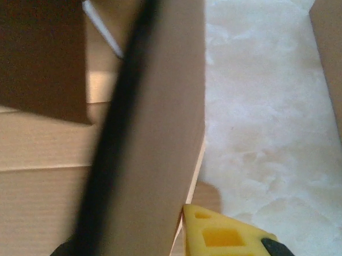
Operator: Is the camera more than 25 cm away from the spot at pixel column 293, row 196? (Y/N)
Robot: N
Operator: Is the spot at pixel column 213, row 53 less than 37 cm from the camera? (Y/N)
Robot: Y
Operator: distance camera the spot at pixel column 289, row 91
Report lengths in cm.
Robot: 16.5 cm
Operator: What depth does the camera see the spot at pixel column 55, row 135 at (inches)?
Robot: 7.2 in
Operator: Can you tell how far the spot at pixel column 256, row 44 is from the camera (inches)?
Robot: 7.1 in
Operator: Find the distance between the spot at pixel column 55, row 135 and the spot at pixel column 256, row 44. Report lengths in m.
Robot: 0.178 m
